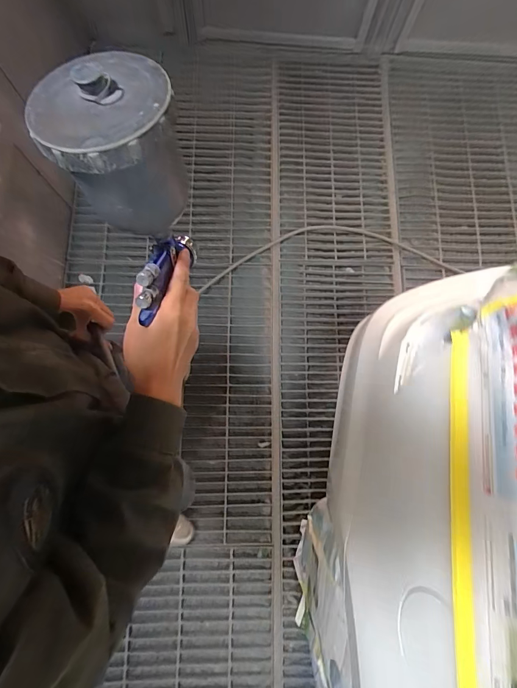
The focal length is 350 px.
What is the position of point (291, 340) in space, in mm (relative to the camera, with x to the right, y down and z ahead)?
(143, -17, 1520)

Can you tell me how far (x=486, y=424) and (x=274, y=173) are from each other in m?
1.518

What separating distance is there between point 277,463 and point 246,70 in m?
1.968

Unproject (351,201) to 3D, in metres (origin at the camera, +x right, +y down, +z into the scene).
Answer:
(0.455, -0.696, 1.701)

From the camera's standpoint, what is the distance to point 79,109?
0.236m

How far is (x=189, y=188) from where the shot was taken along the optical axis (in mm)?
1653

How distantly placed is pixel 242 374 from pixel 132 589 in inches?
46.40

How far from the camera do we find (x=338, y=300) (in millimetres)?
1606

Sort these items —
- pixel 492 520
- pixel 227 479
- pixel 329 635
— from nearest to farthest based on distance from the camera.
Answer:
1. pixel 492 520
2. pixel 329 635
3. pixel 227 479

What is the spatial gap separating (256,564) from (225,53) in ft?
7.830

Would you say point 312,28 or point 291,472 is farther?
point 312,28

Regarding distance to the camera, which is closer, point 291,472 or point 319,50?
point 291,472

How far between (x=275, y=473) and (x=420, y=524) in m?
0.729

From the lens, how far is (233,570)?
4.218ft

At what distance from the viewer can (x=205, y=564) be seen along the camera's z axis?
4.233 ft

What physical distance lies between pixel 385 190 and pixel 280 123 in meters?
0.618

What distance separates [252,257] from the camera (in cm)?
158.7

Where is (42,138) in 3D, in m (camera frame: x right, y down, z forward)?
(-0.143, -0.136, 0.231)

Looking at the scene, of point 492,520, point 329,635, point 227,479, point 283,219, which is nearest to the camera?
point 492,520

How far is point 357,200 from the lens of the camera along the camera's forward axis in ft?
5.578

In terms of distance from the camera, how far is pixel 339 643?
82.7cm

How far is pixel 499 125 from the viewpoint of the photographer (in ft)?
6.188
